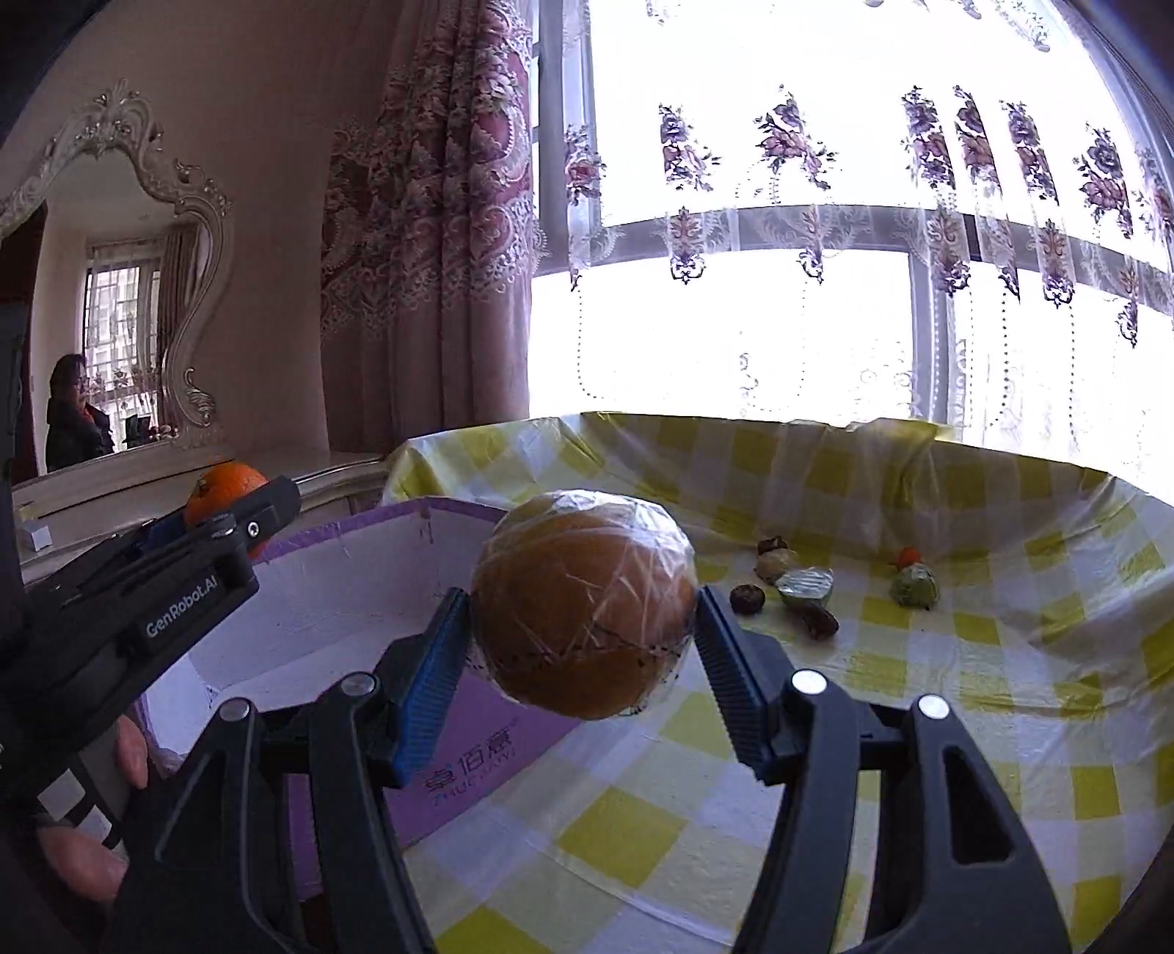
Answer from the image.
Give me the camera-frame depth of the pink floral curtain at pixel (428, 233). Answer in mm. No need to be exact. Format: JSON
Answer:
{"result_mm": 599}
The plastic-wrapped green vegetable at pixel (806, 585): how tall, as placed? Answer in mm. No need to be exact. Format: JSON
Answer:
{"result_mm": 36}
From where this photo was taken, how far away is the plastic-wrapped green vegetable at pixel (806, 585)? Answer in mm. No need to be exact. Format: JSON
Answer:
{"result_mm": 409}
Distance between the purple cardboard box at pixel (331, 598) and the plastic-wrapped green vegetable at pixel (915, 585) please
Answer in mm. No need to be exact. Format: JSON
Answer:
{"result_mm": 603}
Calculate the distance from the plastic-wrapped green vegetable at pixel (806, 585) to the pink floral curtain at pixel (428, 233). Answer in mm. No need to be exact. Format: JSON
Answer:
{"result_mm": 703}
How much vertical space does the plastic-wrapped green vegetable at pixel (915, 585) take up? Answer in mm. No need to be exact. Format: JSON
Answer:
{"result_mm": 35}
